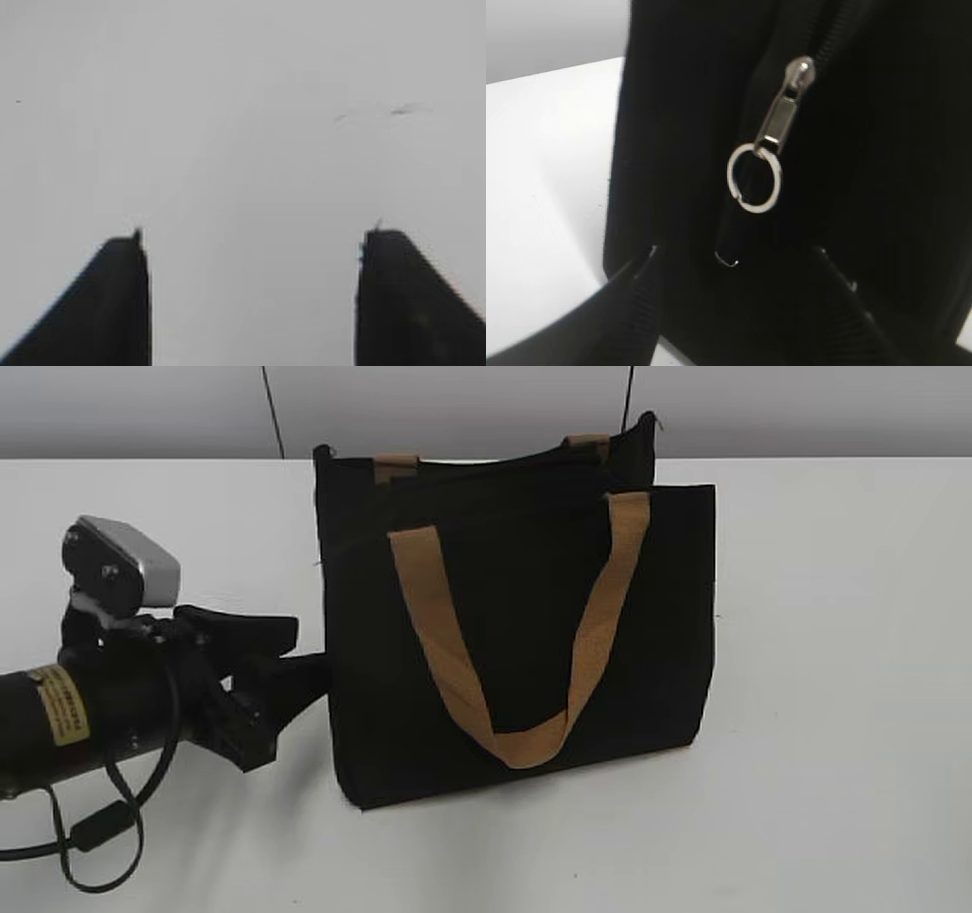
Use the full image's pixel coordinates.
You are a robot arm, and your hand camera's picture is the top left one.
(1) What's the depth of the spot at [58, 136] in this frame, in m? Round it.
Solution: 0.38
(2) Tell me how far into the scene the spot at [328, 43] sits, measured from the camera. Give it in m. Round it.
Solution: 0.40
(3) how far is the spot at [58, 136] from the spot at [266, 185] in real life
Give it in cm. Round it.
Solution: 9
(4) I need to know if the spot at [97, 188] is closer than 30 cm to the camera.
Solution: No
